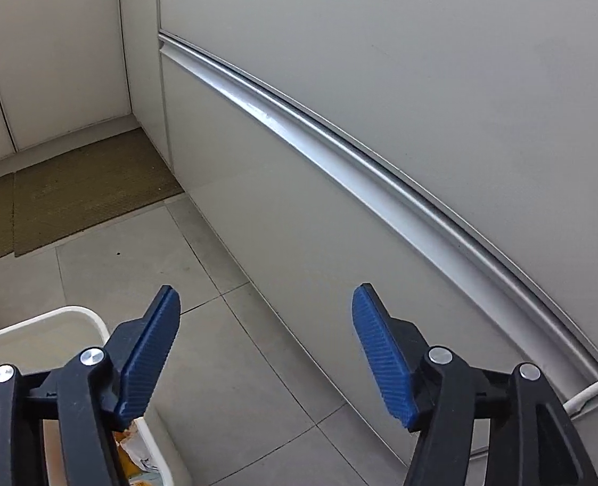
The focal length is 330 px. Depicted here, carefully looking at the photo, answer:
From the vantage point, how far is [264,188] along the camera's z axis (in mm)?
372

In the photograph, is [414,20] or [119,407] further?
[414,20]

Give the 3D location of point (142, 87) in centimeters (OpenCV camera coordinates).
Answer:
(-38.2, -37.8, 67.6)

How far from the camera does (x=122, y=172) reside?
80.2 centimetres

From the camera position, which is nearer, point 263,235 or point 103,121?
point 263,235

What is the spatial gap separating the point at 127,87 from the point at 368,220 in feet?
2.986

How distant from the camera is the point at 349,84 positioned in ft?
0.690

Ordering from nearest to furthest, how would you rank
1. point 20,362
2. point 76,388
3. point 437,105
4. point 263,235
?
point 76,388 < point 437,105 < point 20,362 < point 263,235

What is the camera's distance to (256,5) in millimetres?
244

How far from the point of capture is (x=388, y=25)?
163 mm

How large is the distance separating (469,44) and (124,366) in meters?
0.198

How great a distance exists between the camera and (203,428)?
43.8 centimetres

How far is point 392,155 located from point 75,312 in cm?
31.2

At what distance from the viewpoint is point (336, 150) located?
0.807 feet

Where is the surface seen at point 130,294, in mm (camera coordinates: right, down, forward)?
(-323, 107, 575)

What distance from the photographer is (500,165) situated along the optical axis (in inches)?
5.87

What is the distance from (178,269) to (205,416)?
306 millimetres
